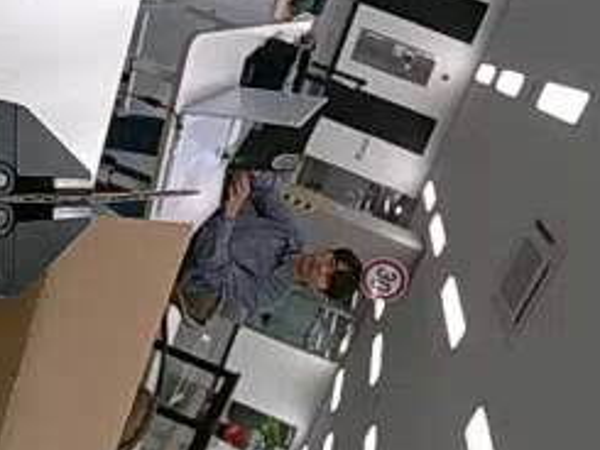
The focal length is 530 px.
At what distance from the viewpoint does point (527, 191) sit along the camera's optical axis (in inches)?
190.26

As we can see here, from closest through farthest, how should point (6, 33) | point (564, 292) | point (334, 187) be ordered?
point (6, 33) → point (564, 292) → point (334, 187)

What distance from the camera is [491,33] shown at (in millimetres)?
8698

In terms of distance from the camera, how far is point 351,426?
335.98 inches

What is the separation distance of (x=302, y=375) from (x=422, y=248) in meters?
4.102

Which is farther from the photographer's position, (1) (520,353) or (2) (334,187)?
(2) (334,187)

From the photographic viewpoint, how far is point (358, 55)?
30.371ft

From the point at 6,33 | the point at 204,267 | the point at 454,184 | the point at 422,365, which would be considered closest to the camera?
the point at 6,33

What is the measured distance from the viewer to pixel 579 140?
4135 millimetres

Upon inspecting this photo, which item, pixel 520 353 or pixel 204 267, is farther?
pixel 520 353

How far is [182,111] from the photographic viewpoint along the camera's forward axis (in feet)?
3.345

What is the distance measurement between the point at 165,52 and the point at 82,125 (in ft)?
7.289

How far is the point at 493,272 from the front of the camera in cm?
491.1

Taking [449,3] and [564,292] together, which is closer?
[564,292]

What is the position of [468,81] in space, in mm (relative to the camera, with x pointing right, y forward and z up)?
(2929, 9027, 2488)

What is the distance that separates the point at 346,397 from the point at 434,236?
3776mm

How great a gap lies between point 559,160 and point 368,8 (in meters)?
5.660

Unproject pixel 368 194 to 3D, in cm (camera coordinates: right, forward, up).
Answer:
(130.4, 1005.3, 58.9)

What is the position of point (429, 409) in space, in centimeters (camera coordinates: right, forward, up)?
(127.0, 525.0, -180.5)

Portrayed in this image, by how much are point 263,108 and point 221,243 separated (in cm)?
85.9

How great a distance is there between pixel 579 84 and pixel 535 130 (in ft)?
2.451

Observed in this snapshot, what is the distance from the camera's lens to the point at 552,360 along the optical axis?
337.7 cm

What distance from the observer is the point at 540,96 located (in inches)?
213.22
